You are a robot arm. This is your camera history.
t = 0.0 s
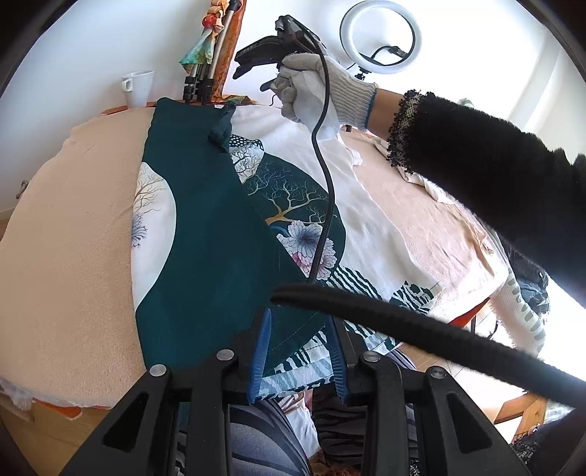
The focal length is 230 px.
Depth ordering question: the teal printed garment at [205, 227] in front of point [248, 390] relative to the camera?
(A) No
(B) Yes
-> A
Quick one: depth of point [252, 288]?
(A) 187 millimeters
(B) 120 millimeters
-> A
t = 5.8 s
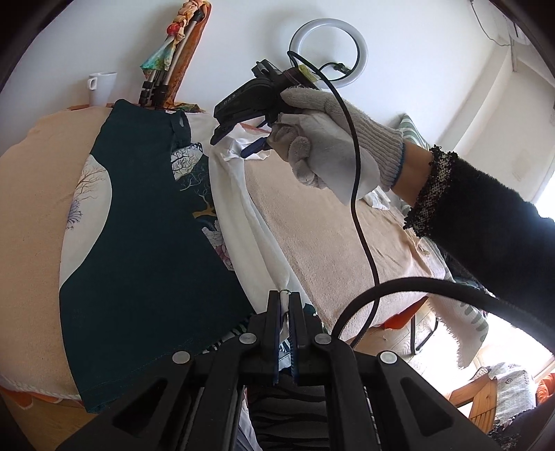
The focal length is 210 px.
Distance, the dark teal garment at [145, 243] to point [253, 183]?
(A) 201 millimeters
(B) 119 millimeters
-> A
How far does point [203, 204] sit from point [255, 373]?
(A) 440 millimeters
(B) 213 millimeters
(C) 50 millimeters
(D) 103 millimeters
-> B
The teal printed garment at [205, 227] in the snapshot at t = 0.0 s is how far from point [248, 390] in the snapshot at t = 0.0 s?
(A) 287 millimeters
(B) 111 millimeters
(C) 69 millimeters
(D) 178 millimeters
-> D
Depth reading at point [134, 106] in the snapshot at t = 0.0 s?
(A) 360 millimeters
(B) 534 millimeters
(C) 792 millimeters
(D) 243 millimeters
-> A
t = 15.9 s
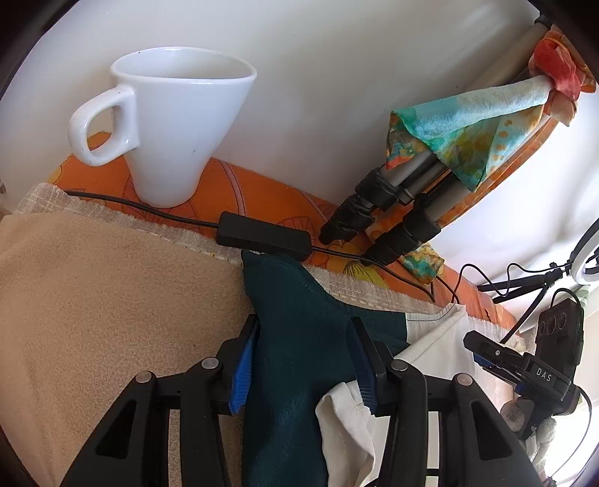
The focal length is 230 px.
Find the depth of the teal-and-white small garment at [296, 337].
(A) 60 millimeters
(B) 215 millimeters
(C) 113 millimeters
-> C
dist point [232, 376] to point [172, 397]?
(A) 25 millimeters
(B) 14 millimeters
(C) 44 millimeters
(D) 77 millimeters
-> A
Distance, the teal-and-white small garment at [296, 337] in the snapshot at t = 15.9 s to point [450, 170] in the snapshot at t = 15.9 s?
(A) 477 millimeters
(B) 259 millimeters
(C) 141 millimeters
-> C
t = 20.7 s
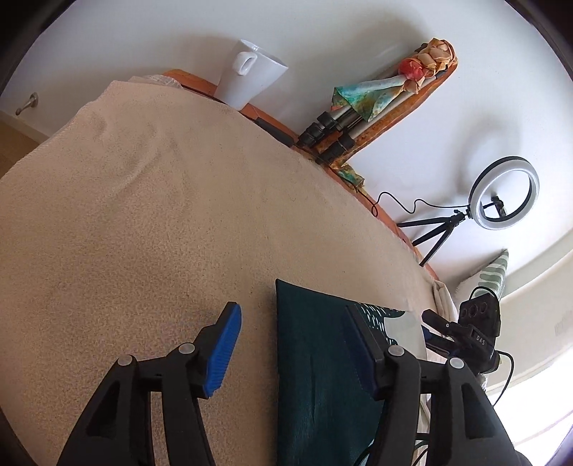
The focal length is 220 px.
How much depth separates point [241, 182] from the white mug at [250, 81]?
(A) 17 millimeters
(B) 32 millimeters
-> B
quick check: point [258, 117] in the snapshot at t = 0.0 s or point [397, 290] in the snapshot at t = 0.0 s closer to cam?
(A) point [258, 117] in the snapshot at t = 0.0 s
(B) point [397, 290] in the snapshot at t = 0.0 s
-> B
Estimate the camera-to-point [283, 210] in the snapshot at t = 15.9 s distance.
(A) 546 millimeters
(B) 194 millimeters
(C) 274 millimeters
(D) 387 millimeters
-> B
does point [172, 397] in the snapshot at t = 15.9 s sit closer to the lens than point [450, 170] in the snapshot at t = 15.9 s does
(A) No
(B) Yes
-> B
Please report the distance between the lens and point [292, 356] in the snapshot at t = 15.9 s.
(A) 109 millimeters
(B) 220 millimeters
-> A
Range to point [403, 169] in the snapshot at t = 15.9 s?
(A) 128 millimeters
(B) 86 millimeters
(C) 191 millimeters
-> A
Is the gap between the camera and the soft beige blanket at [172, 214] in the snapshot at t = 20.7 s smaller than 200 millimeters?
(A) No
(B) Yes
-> B
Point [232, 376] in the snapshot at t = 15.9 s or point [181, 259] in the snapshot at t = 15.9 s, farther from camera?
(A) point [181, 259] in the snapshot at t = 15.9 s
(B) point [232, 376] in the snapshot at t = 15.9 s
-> A
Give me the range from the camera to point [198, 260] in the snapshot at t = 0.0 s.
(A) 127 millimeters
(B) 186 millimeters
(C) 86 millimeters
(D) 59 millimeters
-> B
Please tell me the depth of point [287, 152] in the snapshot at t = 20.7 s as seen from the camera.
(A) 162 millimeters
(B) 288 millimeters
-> B
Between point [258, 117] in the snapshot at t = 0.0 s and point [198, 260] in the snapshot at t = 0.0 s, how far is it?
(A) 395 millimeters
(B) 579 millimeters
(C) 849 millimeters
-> A
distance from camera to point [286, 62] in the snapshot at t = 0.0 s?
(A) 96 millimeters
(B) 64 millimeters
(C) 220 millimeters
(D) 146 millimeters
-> C
